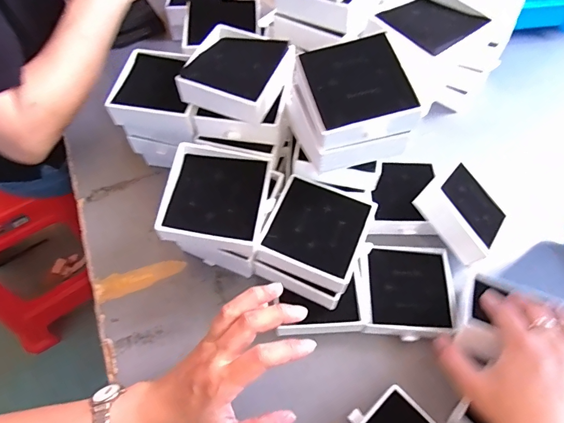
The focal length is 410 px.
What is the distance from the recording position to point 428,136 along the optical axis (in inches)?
22.57

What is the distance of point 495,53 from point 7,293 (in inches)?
42.29

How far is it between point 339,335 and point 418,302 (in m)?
0.09

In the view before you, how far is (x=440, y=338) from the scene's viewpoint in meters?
0.38

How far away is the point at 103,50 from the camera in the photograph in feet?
1.61

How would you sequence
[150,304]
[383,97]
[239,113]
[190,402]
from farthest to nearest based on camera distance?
[150,304], [239,113], [383,97], [190,402]

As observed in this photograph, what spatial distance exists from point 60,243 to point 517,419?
1329 millimetres

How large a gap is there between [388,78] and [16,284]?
4.298 ft

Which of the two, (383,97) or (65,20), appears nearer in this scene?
(383,97)

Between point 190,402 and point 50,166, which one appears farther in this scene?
point 50,166

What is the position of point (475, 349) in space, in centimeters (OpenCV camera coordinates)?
(16.9, 12.0, 35.5)

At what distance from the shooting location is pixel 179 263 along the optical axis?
465 millimetres

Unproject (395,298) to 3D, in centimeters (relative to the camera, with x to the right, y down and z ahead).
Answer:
(11.5, 8.9, 41.2)

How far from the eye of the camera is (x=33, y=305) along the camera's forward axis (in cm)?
99.4

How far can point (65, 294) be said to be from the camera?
3.367ft

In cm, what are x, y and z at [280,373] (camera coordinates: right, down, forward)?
(-0.2, 16.3, 40.9)

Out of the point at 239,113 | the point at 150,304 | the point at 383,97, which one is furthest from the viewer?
the point at 150,304

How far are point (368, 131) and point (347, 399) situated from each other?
9.92 inches

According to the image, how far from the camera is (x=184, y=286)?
1.460 ft

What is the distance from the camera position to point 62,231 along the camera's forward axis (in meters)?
1.31

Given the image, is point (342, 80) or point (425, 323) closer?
point (342, 80)

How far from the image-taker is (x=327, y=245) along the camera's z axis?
371 mm

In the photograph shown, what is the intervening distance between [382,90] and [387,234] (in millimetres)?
193
